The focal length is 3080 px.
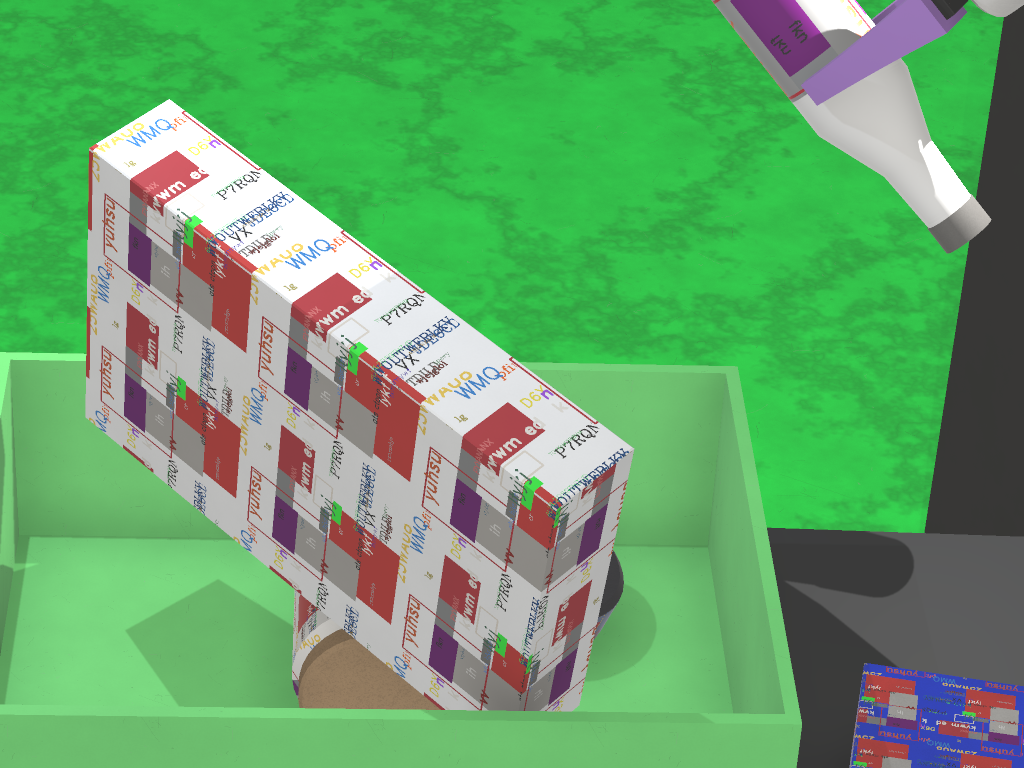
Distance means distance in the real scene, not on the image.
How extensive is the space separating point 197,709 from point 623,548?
380 millimetres

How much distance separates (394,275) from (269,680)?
29.8 centimetres

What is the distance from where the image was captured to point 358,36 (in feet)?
12.570

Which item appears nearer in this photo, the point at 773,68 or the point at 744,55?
the point at 773,68

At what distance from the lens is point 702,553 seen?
1731 millimetres

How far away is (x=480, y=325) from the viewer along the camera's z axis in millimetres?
3295

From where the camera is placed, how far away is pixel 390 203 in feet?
11.476

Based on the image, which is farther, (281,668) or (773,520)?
(773,520)

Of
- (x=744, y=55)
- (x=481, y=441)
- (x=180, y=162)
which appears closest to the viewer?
(x=481, y=441)

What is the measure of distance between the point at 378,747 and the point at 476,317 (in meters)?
1.895

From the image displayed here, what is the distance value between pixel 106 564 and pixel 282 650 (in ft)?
0.402

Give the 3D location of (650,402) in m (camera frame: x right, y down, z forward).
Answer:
(0.076, 0.010, 1.681)

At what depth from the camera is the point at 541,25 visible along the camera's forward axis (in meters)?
3.880

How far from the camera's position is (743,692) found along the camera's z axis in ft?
5.180

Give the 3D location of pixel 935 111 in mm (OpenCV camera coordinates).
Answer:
(515, -331, 3743)

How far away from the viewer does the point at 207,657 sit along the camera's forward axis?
1.633m

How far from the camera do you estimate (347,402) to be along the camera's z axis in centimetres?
141.0

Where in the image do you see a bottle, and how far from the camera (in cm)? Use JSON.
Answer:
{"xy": [860, 110], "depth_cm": 162.2}
